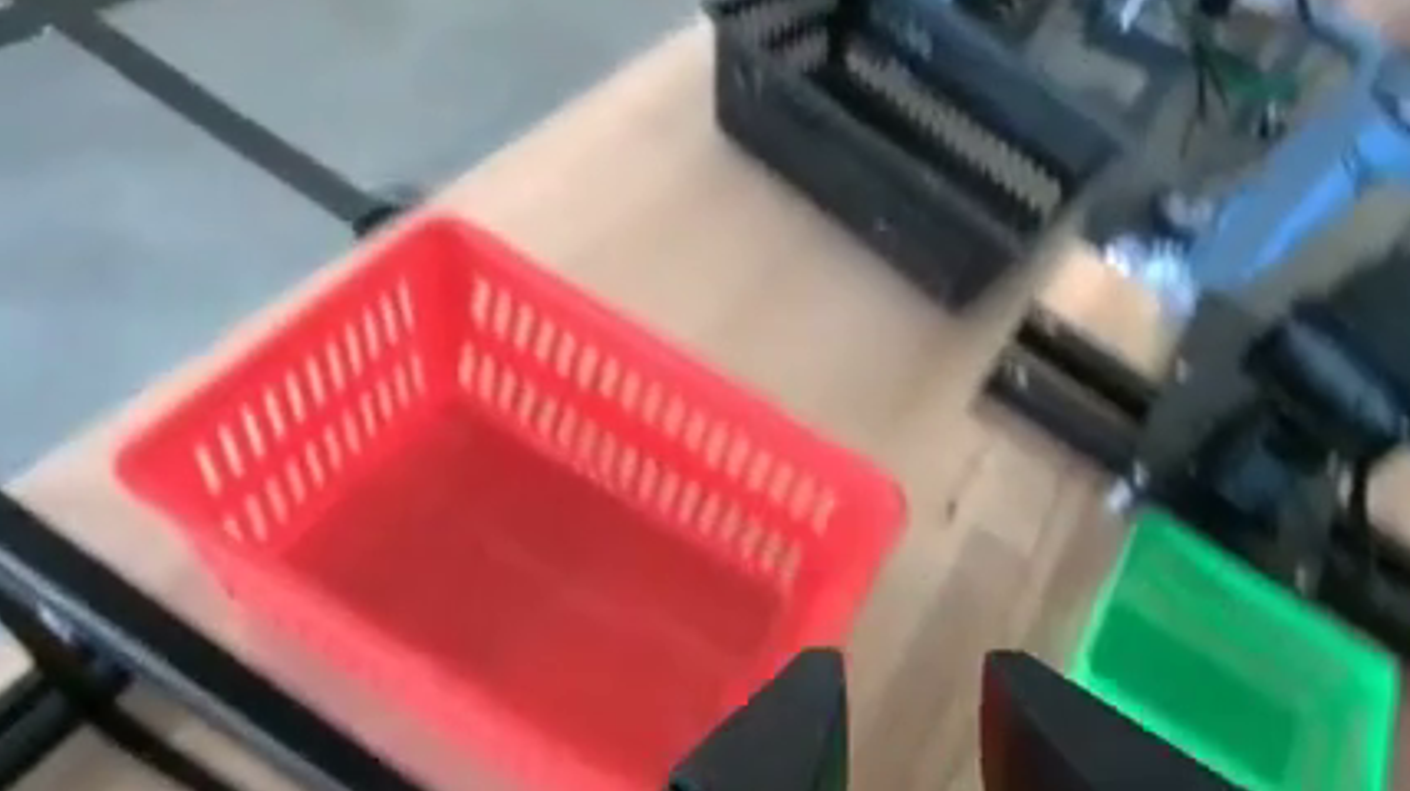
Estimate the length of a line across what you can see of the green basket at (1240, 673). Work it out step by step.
Physical size ≈ 15.4 cm
Edge pixels: (1106, 591), (1388, 766)
Apparent size = √((1388 - 1106)² + (766 - 591)²) = 332 px
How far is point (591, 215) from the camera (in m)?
0.394
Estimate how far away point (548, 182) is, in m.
0.397
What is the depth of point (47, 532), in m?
0.231
